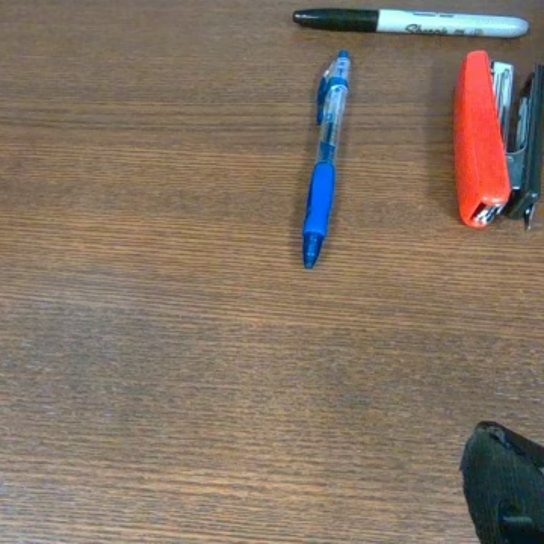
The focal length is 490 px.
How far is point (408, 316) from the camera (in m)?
0.215
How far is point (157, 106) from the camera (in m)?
0.281
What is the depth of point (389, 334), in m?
0.211
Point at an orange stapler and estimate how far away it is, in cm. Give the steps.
Location: (496, 151)
Edges: (455, 138), (541, 142)
Size in the image = √((541 - 455)² + (142 - 138)²) = 86 px
Real size ≈ 4.0 cm
Distance from the camera = focal length · real size / size in the image = 490 · 4.0 / 86 = 22.8 cm
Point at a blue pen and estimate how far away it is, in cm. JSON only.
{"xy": [331, 91], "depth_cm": 26.7}
